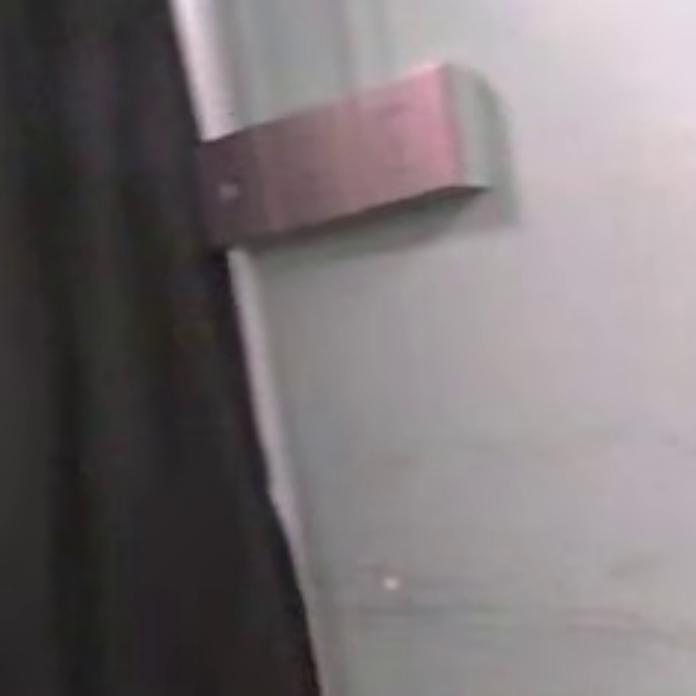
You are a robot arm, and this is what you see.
Query: How far is the metal bracket at (345,158) from me, looking through this camera, in cm? Digits only.
Result: 88.9
Query: What's the minimum gripper opening that fits around the metal bracket at (345,158), in cm? Digits only.
Result: 9.1
